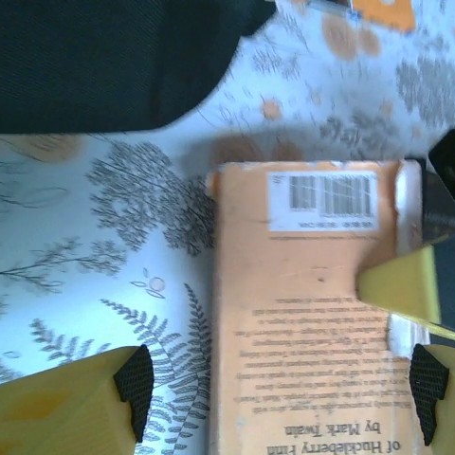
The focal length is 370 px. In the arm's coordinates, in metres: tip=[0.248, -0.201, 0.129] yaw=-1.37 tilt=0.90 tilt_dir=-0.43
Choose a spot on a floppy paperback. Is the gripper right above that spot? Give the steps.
Floppy paperback: pixel (300, 313)
Going straight down, the gripper lands at: (143, 341)
Offset right in the picture: about 0.059 m
Offset up in the picture: about 0.013 m
Picture right, in the arm's axes = (cos(yaw), sin(yaw)) = (cos(-1.37), sin(-1.37)) = (0.199, -0.980)
Picture up, in the arm's axes = (-sin(yaw), cos(yaw)) = (0.980, 0.199)
Move = offset right * picture right + offset up * picture up = 0.059 * (0.199, -0.980) + 0.013 * (0.980, 0.199) = (0.024, -0.055) m
Target = tip + move = (0.248, -0.201) + (0.024, -0.055) = (0.272, -0.256) m
Length of the move = sqrt(0.024^2 + (-0.055)^2) = 0.060 m
Lined up (within 0.02 m)? 0.060 >= 0.02, so no
